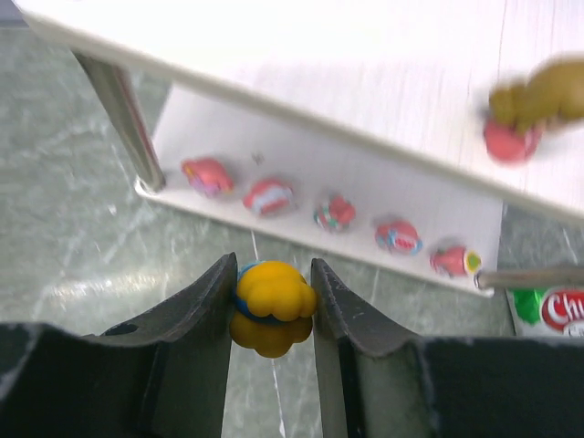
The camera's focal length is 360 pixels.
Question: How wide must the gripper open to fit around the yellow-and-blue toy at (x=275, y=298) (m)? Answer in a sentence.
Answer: Width-wise, the yellow-and-blue toy at (x=275, y=298) comes in at 0.028 m.

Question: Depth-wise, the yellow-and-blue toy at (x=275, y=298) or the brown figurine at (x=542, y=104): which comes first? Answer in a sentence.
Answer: Of the yellow-and-blue toy at (x=275, y=298) and the brown figurine at (x=542, y=104), the camera is closer to the yellow-and-blue toy.

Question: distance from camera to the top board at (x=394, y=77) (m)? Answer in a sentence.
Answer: From where the picture was taken, the top board at (x=394, y=77) is about 0.186 m away.

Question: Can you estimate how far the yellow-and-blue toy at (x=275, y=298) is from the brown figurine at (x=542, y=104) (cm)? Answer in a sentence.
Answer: The vector from the brown figurine at (x=542, y=104) to the yellow-and-blue toy at (x=275, y=298) has a length of 14.6 cm.

